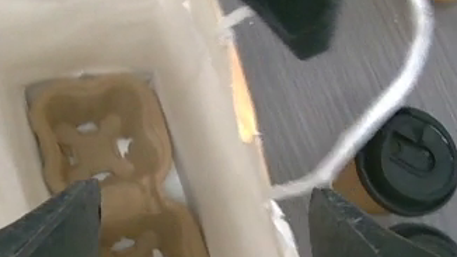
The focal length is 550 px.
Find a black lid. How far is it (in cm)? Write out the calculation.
Location: (408, 166)
Edge pixels: (378, 132), (447, 201)
Span in the image = sqrt((447 - 378)^2 + (201 - 132)^2) = 98 px
Actual span ≈ 7.7 cm
Distance from the camera = focal length * actual span / span in the image = 550 * 7.7 / 98 = 43.2 cm
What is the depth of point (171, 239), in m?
0.449
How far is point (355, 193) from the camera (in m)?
0.450
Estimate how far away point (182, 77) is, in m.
0.365
